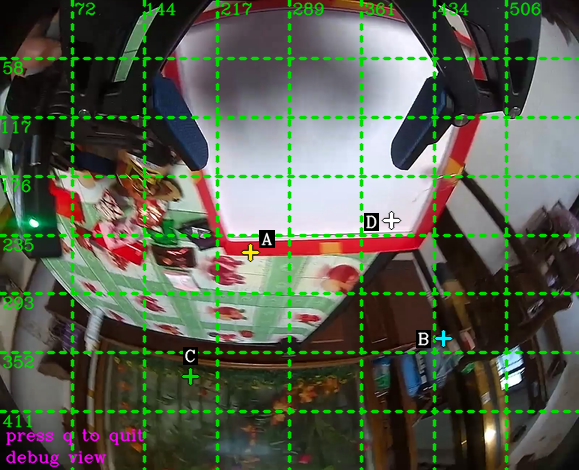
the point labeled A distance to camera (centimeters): 27.7
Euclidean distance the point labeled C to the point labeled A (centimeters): 131.2
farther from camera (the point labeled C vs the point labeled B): point labeled B
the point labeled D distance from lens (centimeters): 27.2
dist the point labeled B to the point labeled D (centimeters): 163.2
